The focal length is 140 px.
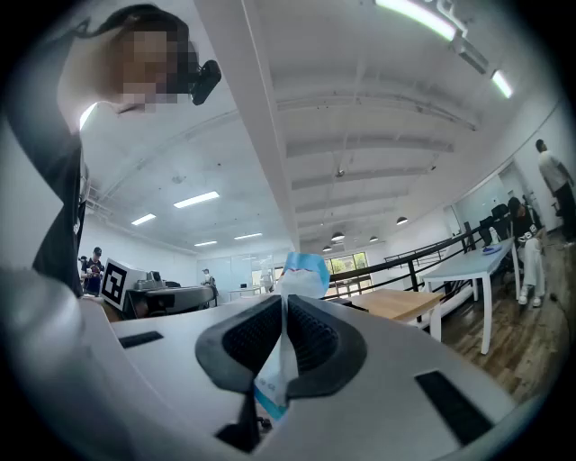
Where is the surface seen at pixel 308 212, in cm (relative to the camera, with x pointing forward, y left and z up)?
(580.0, -96.5, 75.7)

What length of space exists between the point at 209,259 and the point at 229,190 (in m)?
4.581

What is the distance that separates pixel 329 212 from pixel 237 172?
14.795ft

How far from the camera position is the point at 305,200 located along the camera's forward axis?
534.4 centimetres

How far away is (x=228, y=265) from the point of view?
661.9 centimetres

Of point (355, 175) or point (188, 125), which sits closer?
point (188, 125)

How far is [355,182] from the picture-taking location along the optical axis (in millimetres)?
4549

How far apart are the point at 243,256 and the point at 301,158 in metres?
5.420

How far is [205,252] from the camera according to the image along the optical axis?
22.671ft

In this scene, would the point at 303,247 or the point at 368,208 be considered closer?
the point at 368,208

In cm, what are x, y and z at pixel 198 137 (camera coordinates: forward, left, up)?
(204.0, 166.5, 176.0)

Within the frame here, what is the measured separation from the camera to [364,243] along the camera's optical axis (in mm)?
7642

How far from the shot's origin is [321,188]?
15.479 feet

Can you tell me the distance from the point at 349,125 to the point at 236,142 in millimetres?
2499

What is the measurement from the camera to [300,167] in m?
3.635

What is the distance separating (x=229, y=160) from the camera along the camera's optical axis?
2995 millimetres

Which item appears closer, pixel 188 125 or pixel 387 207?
pixel 188 125
